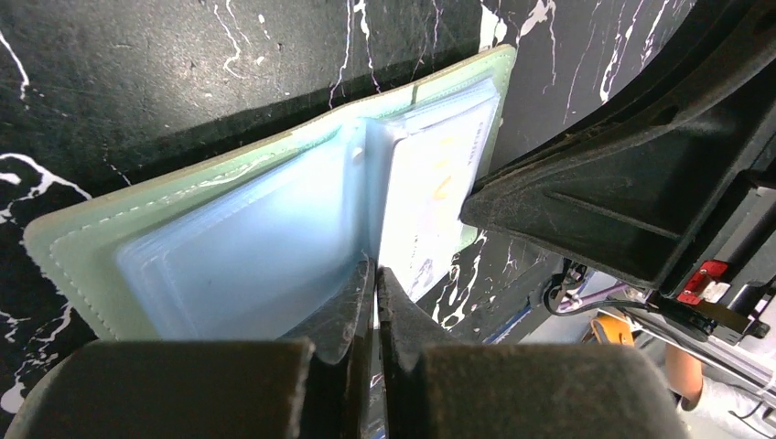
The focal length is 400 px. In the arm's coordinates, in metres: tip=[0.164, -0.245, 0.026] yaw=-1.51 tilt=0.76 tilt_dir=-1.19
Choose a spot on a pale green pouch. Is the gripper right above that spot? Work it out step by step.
Pale green pouch: at (73, 238)
Spot straight below the gripper: (352, 253)
Error right in the image ≈ -0.076 m
Error up in the image ≈ 0.052 m
Image right, in the arm's axes = (cos(yaw), sin(yaw)) = (cos(-1.51), sin(-1.51)) = (0.061, -0.998)
Image up, in the arm's axes = (-sin(yaw), cos(yaw)) = (0.998, 0.061)
Move = error right * image right + error up * image up = -0.076 * (0.061, -0.998) + 0.052 * (0.998, 0.061) = (0.047, 0.079) m
Goal = tip + move = (0.164, -0.245) + (0.047, 0.079) = (0.211, -0.166) m
Distance to move = sqrt(0.047^2 + 0.079^2) = 0.092 m
Lined up (within 0.02 m)? 0.092 >= 0.02, so no
